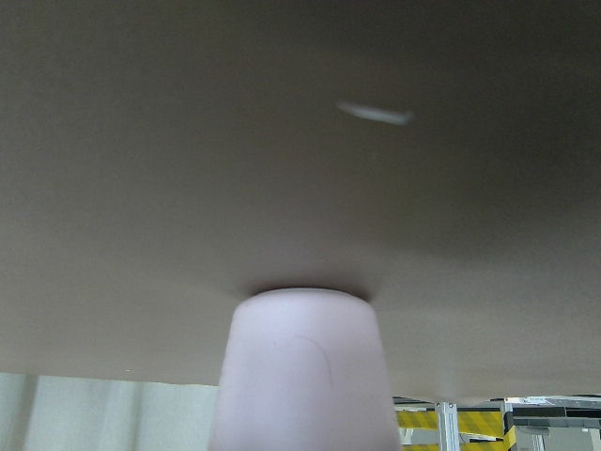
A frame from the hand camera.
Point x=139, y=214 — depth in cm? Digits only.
11.2

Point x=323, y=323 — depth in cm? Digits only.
15.2

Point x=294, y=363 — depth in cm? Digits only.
14.2

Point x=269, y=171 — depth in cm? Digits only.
8.9

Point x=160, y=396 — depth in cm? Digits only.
128.7

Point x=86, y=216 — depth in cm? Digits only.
11.5

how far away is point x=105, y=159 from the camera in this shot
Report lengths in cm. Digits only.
8.8

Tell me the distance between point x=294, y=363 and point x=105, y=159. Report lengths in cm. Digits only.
8.7

